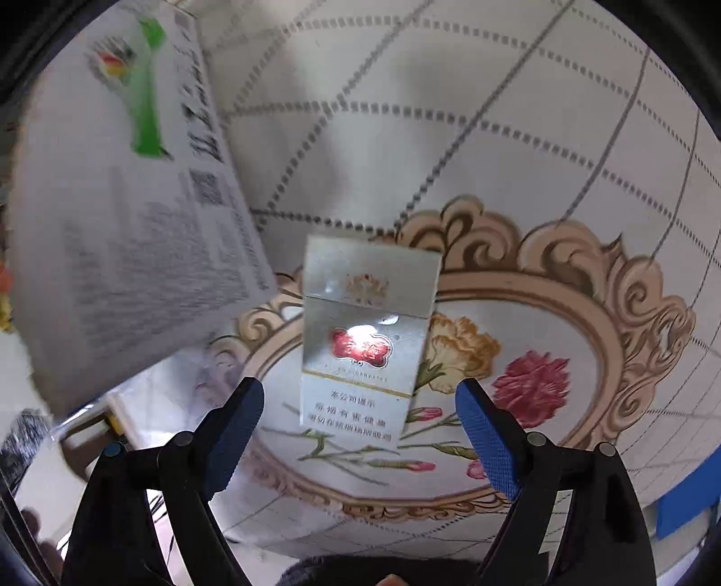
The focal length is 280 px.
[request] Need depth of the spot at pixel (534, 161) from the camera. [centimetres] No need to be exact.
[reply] 10 cm
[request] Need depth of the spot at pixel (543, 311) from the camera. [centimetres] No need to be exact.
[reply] 12 cm
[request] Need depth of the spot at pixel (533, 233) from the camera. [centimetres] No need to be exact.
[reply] 11 cm
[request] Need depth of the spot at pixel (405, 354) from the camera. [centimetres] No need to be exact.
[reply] 15 cm
